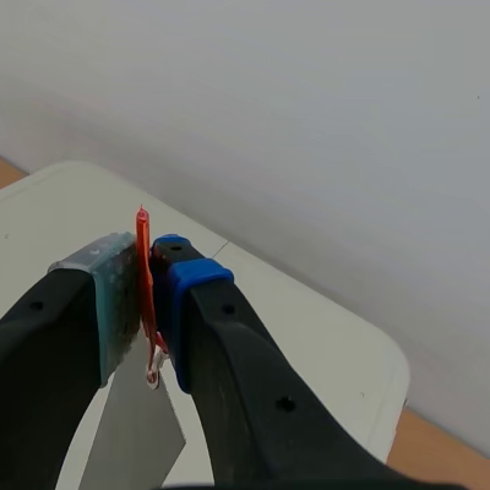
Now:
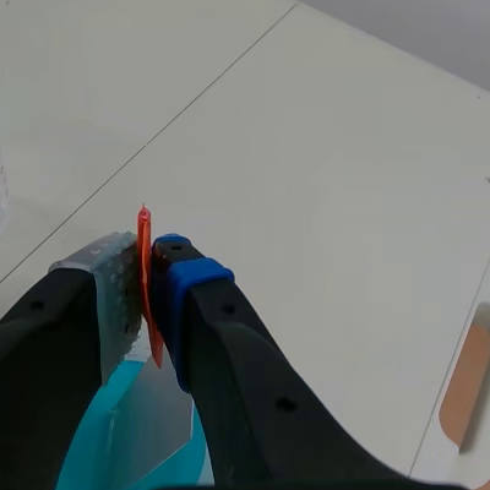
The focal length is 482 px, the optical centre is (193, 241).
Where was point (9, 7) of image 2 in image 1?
[7, 241]
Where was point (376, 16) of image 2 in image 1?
[290, 243]
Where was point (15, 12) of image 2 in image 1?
[12, 246]
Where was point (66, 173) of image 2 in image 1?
hidden
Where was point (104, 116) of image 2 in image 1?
hidden
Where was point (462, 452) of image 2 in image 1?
out of view
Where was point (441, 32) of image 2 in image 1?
[337, 259]
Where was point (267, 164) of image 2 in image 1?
hidden
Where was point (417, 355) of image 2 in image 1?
out of view
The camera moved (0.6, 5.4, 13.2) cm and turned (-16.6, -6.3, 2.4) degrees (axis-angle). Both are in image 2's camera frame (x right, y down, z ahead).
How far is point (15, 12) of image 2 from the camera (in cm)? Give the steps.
In image 1: (12, 246)
Lens distortion: small
With the camera's turn undone = (12, 246) rotated by (16.6, 6.3, -2.4) degrees = (63, 112)
Parallax in y = 112 - 12 = 100 px
Pixels from centre = 112 - 241 = -129 px
Depth = (focal length * move down - pixels from centre * move ahead) / parallax = (482 * 5.4 - (-129) * 13.2) / 100 = (2602.8 - (-1702.8)) / 100 = 4305.6 / 100 = 43.1 cm
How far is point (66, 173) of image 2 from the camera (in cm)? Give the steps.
In image 1: hidden, so can't triangulate
Depth by eye ~ 33.6 cm
